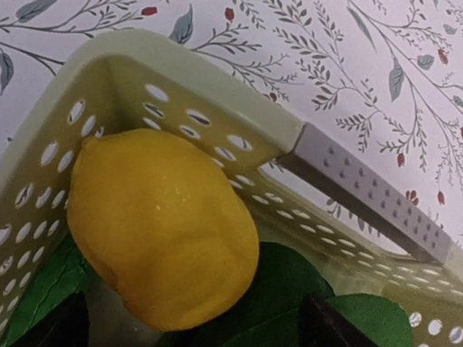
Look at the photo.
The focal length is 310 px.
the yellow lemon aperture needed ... 2.1 inches.
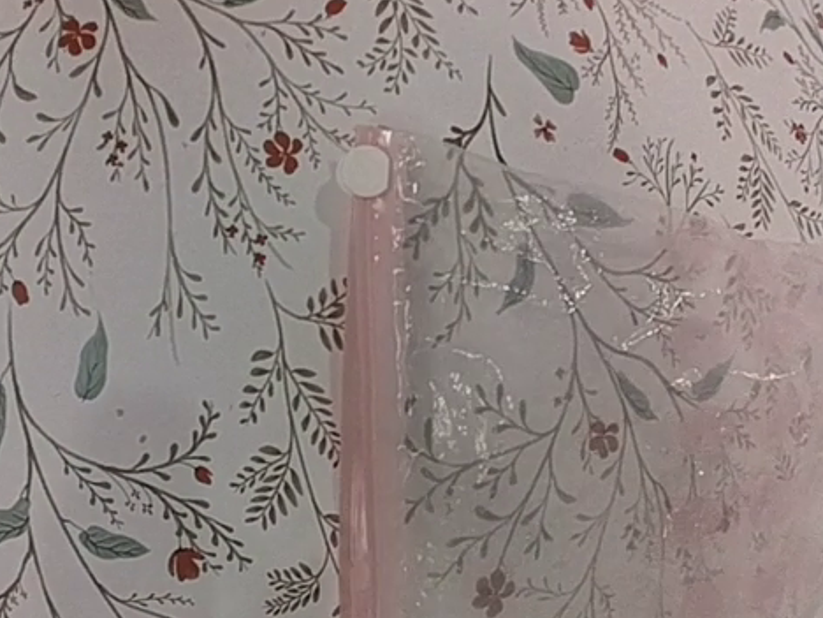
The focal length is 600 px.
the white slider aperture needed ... 0.7 inches.
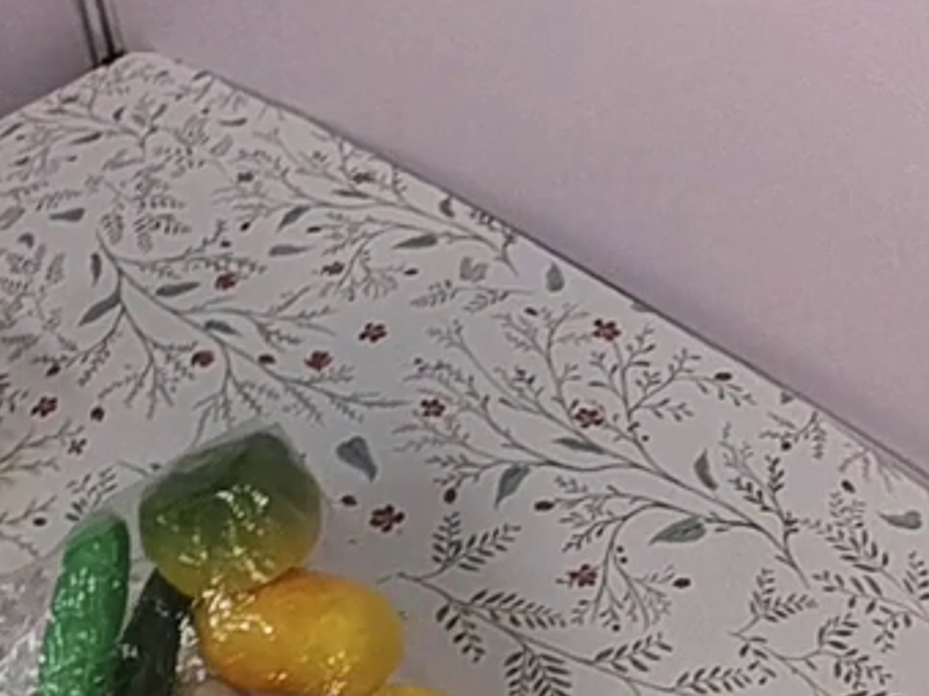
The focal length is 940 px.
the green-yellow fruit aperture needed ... 3.0 inches.
